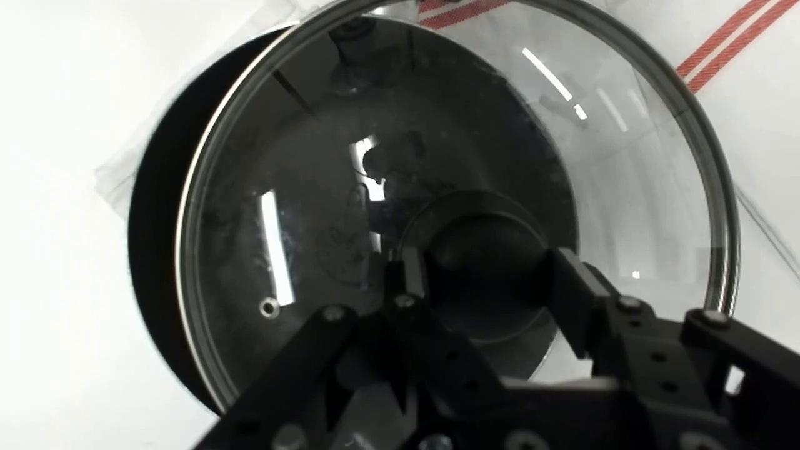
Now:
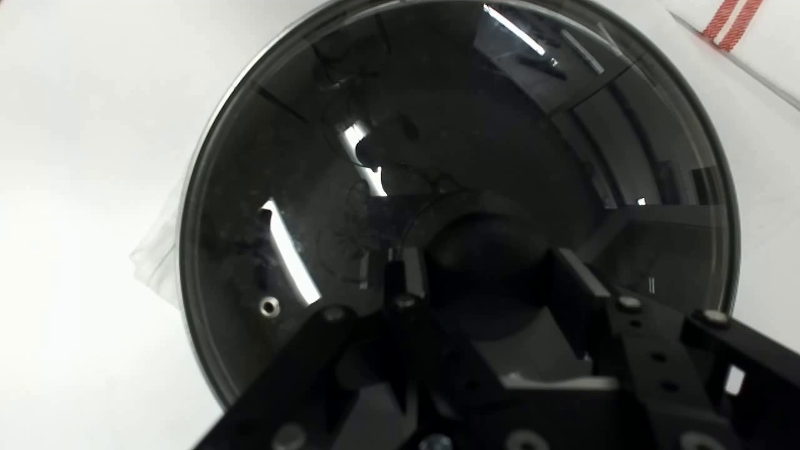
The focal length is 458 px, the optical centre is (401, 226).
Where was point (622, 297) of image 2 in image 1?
on the gripper
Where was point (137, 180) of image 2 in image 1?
[115, 102]
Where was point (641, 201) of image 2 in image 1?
hidden
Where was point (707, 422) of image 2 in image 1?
on the gripper
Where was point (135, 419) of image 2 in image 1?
[79, 310]
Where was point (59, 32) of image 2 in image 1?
out of view
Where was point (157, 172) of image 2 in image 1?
[134, 99]
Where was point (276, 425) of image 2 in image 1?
on the gripper
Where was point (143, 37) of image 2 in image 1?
out of view
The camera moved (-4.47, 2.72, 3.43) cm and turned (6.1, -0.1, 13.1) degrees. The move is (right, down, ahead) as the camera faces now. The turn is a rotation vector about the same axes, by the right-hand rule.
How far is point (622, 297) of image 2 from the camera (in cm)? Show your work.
Match in image 1: it moves with the camera, so can't triangulate
Estimated depth ≈ 13.0 cm
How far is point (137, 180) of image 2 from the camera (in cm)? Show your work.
Match in image 1: (115, 102)
Lens distortion: small
With the camera's turn undone = (115, 102) rotated by (-6.1, 0.1, -13.1) degrees = (106, 219)
Shift in y = 219 - 180 = 39 px
Pixels from centre = 219 - 226 = -7 px
Depth = (focal length × move down - pixels from centre × move ahead) / shift = (458 × 2.72 - (-7) × 3.43) / 39 = (1245.76 - (-24.01)) / 39 = 1269.77 / 39 = 32.6 cm
